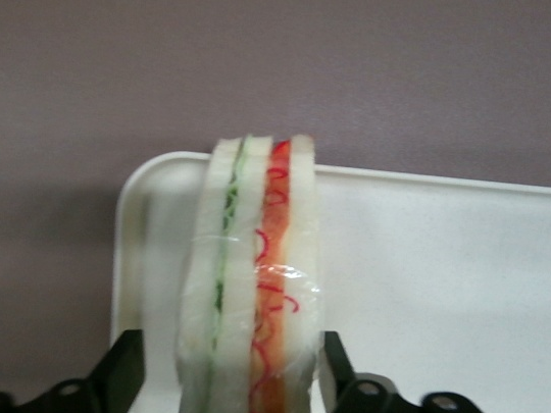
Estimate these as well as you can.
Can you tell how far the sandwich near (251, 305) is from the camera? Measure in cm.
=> roughly 13.9cm
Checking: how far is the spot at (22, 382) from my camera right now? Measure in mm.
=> roughly 220mm
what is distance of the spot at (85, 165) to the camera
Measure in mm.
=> roughly 211mm
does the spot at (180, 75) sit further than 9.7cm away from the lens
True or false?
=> true
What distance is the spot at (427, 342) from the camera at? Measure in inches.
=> roughly 8.9in
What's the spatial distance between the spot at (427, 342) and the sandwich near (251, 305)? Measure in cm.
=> roughly 13.5cm
